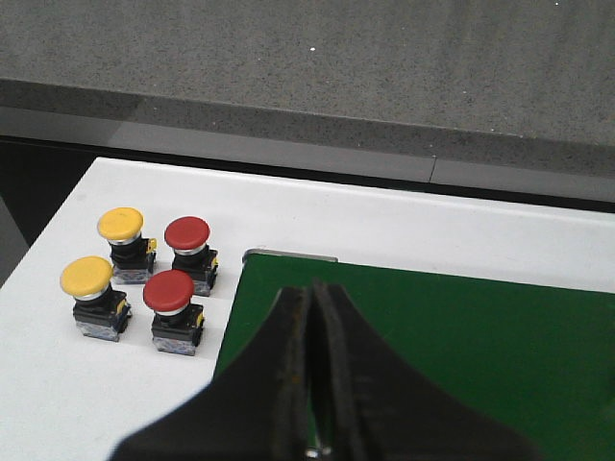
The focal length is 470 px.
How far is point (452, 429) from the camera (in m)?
0.061
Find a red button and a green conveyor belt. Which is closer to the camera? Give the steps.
Red button: at (186, 232), depth ≈ 40.3 cm
Green conveyor belt: at (524, 352), depth ≈ 33.9 cm
Depths: 33.9 < 40.3
Closer to the camera: green conveyor belt
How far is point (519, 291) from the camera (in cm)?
37.8
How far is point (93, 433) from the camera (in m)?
0.352
